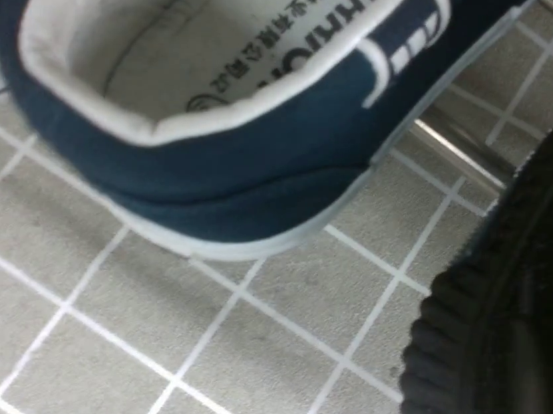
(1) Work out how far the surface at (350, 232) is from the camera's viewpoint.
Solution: 23.7 cm from the camera.
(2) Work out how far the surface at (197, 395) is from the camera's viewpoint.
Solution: 22.8 cm from the camera.
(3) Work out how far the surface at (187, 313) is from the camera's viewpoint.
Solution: 23.3 cm from the camera.
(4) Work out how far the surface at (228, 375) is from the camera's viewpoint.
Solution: 22.9 cm from the camera.
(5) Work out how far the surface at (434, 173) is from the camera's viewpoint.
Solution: 24.1 cm from the camera.
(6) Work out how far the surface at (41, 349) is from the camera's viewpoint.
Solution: 23.2 cm from the camera.
